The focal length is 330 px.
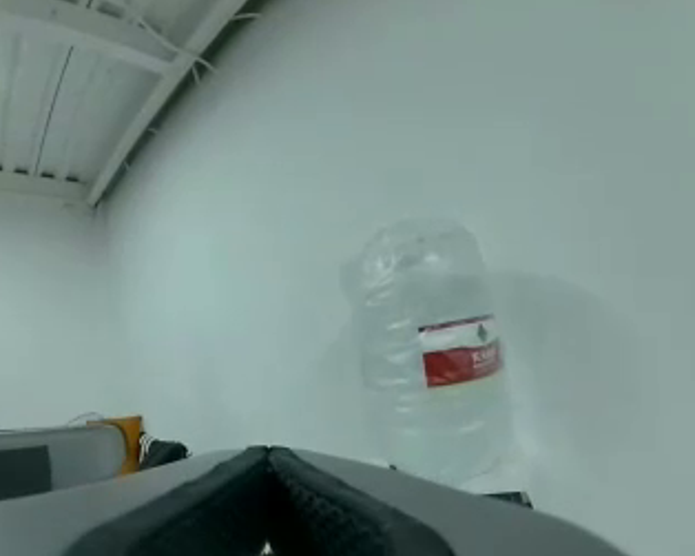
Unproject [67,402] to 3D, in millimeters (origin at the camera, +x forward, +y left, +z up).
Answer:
(1955, 2163, -1004)

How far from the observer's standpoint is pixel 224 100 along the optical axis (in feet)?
4.75

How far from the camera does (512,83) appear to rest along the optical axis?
734 millimetres

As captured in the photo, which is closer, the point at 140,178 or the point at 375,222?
the point at 375,222

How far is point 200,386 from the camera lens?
141.1 centimetres

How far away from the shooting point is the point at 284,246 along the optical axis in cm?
115.1

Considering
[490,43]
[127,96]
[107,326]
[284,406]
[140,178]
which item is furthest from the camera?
[107,326]

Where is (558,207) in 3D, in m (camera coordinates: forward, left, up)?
(0.679, -0.457, 0.149)

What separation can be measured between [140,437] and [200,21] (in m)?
2.44

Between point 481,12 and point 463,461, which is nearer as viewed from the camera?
point 463,461

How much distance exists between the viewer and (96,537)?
4.3 centimetres

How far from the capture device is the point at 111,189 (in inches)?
96.17

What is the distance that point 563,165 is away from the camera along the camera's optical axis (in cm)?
67.4

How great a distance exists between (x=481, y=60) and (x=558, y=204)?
16.46 inches

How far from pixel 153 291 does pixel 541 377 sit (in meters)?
1.91

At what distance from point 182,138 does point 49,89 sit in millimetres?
1029

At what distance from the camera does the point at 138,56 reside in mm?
1326

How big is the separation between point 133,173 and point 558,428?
9.045 ft

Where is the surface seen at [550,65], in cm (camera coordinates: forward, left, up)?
(67.8, -49.3, 48.8)

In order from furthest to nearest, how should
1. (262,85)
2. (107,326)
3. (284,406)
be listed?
(107,326) > (262,85) > (284,406)

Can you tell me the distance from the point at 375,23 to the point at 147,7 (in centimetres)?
126.8

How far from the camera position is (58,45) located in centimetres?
119.0

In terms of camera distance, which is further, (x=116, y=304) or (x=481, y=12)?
(x=116, y=304)
